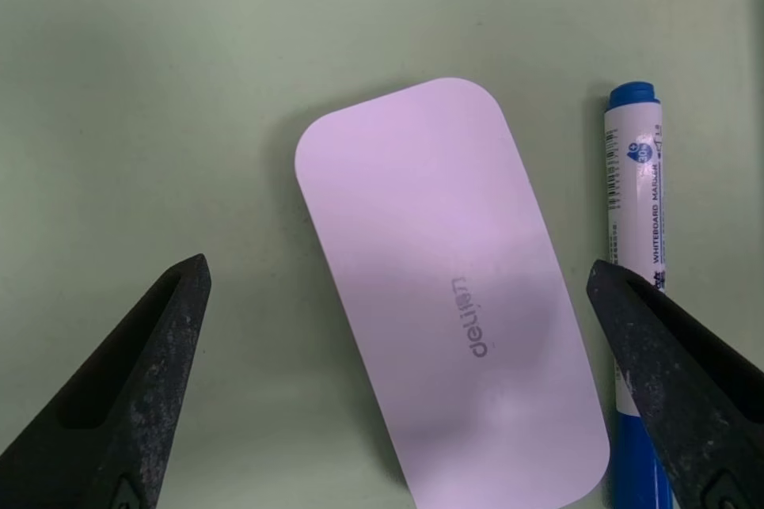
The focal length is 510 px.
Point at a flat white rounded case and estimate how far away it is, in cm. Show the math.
Position in the image: (454, 309)
Opposite edges: (357, 345), (560, 272)
Apparent size = √((560 - 357)² + (345 - 272)²) = 216 px
Physical size ≈ 6.0 cm
Distance from the camera = focal length · physical size / apparent size = 510 · 6.0 / 216 = 14.2 cm
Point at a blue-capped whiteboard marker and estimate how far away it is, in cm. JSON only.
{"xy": [636, 237], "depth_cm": 16.1}
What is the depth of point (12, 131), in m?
0.154
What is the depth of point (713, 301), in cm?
18.0
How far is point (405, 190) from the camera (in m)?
0.138
